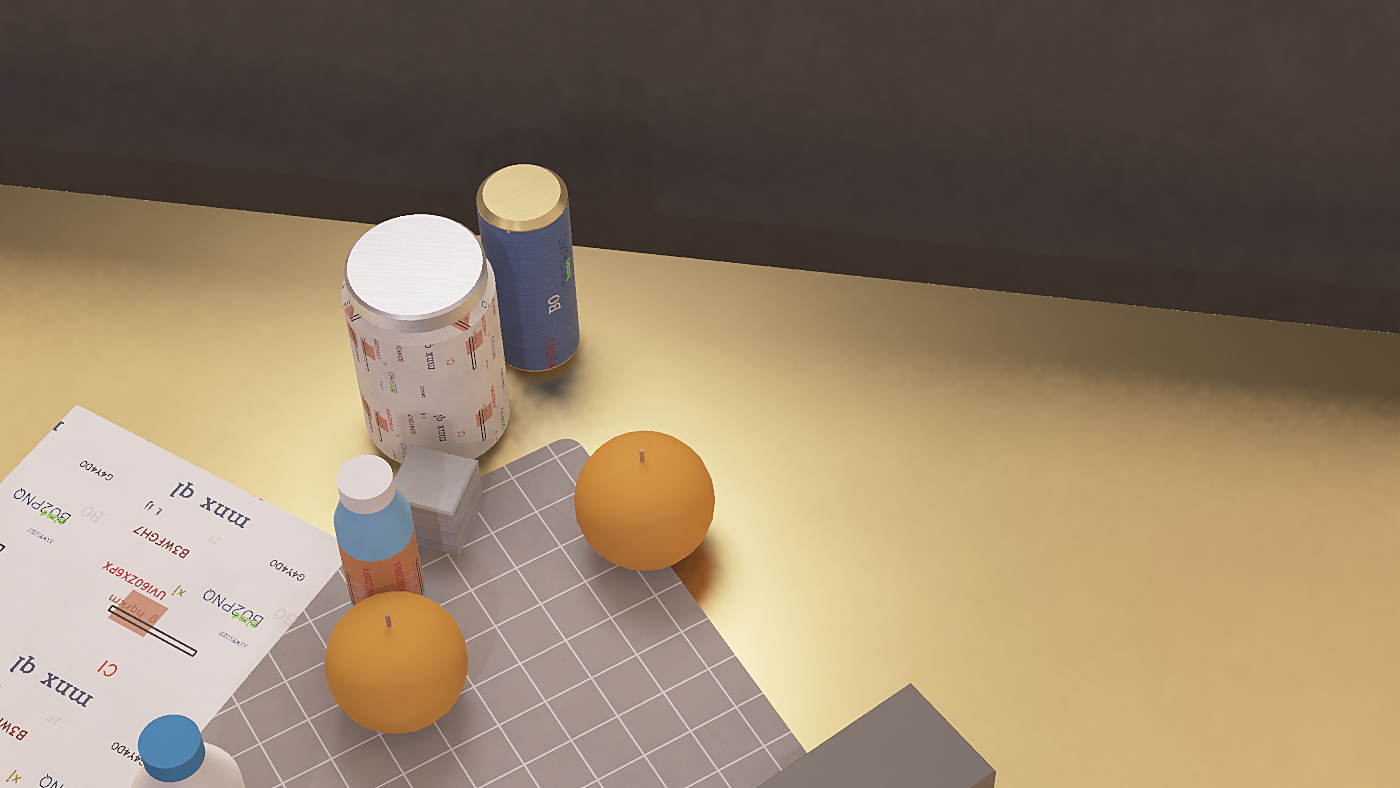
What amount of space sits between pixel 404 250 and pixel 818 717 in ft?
1.14

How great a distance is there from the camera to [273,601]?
1.44m

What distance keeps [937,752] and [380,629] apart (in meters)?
0.30

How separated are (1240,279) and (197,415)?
688 millimetres

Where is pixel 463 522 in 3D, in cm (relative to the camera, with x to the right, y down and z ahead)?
(-13.6, 7.4, 144.9)

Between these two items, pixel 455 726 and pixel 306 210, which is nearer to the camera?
pixel 455 726

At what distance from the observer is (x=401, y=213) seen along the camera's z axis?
1765 millimetres

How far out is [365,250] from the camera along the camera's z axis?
55.98 inches

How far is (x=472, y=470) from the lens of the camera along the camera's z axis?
1445 mm

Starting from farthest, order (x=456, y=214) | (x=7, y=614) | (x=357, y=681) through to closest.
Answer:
(x=456, y=214)
(x=7, y=614)
(x=357, y=681)

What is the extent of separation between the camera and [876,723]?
1.33 metres

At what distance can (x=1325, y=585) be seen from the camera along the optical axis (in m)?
1.43

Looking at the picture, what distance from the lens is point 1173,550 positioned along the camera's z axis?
1451mm

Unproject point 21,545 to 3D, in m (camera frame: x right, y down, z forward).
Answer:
(-0.394, 0.088, 1.467)

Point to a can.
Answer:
(531, 264)

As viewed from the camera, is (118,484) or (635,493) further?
(118,484)

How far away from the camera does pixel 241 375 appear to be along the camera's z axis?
5.071ft

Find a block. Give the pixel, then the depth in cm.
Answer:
[440,496], 143.2 cm

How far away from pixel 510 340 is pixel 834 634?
0.27 meters
